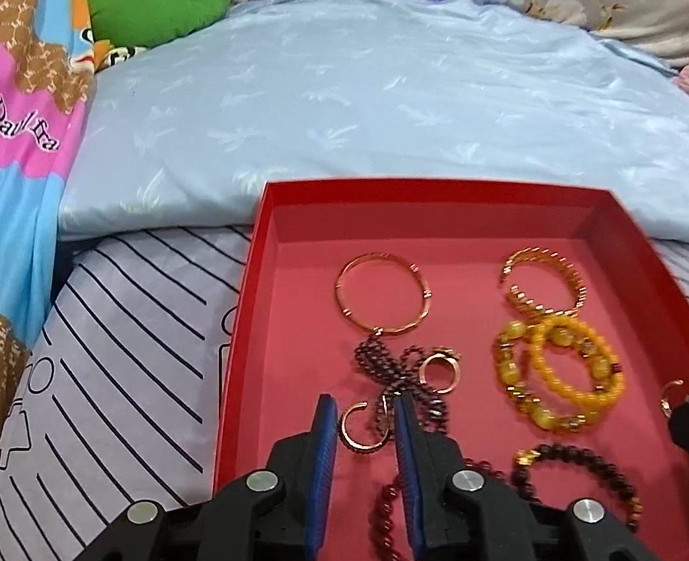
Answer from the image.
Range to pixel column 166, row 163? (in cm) 26.8
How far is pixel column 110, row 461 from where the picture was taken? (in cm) 16.0
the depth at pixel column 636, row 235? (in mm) 205
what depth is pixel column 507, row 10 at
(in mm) 730
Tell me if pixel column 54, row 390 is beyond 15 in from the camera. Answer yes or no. No.
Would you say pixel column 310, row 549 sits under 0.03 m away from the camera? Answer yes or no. No.
